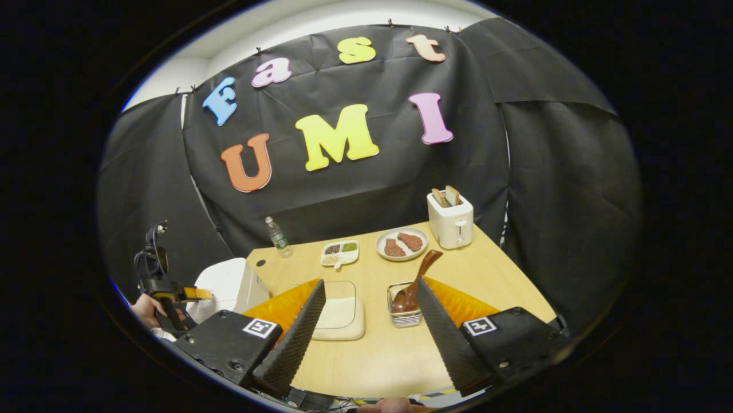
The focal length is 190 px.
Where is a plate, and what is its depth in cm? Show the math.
Pixel: (390, 234)
Edges: (375, 244), (427, 244)
Apparent span = 427 − 375 = 52 px
Physical span ≈ 20.0 cm
Depth = focal length × physical span / apparent span = 190 × 20.0 / 52 = 73.1 cm
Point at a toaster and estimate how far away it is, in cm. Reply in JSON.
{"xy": [451, 219], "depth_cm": 54.9}
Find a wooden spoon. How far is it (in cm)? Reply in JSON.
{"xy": [405, 299], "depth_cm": 36.8}
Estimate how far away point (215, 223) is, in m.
0.858
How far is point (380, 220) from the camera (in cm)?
92.6
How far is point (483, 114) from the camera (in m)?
0.747
